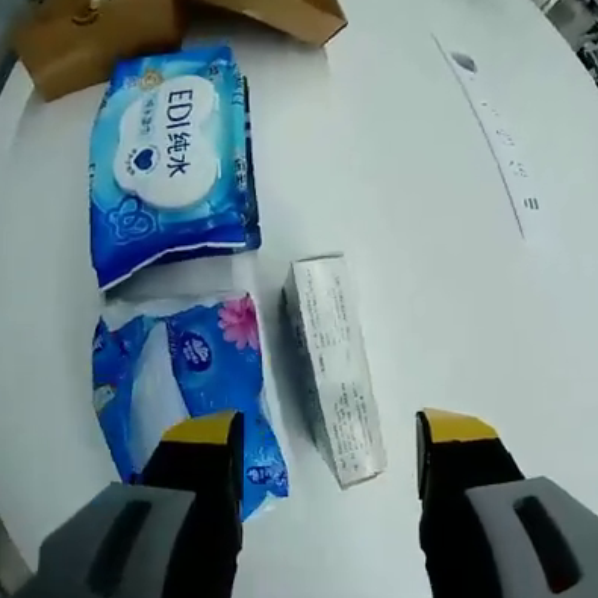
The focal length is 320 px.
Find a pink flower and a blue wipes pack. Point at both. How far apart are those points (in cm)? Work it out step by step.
Pink flower: pixel (239, 321), depth ≈ 16.8 cm
Blue wipes pack: pixel (171, 188), depth ≈ 17.4 cm
Offset across the image ≈ 9.2 cm
Depth offset = 17.4 - 16.8 = 0.6 cm
Straight-line distance = √(offset across the image² + depth offset²) = √(9.2² + 0.6²) = 9.2 cm
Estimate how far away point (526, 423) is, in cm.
23.8
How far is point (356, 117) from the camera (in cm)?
26.0
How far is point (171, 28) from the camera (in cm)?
18.2
